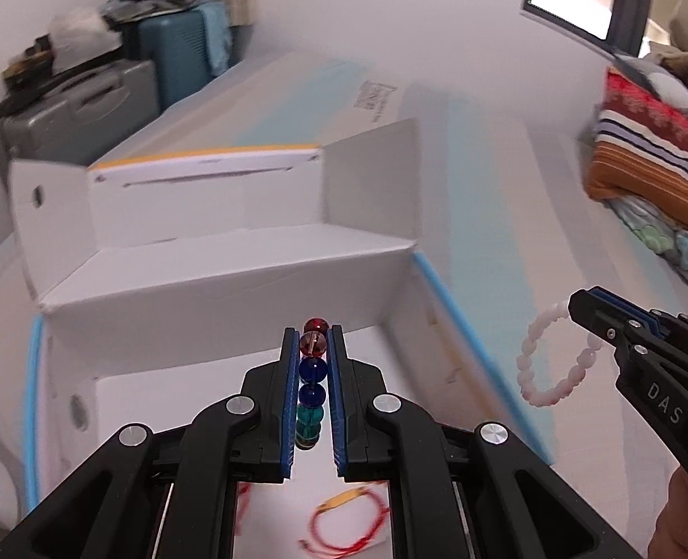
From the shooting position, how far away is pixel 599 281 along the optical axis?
1.822 feet

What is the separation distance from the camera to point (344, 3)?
931 millimetres

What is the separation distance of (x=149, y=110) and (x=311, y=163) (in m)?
0.618

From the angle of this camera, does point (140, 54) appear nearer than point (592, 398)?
No

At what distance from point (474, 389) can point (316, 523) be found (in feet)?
0.569

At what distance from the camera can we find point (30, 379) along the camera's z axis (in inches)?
6.14

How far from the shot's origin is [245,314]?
0.295 metres

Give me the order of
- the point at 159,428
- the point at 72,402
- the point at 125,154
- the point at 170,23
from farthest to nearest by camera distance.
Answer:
the point at 170,23 > the point at 125,154 > the point at 159,428 > the point at 72,402

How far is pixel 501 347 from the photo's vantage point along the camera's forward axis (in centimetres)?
40.2

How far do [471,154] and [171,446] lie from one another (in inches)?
35.60

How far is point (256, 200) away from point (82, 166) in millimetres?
498

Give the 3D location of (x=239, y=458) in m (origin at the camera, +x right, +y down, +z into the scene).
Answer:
(-0.021, 0.038, 0.064)

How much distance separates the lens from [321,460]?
0.923 ft

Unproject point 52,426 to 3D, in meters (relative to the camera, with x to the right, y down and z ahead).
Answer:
(-0.203, 0.111, 0.165)

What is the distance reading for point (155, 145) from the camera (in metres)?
0.594

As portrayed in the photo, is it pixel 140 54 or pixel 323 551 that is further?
pixel 140 54

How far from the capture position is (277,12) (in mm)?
977
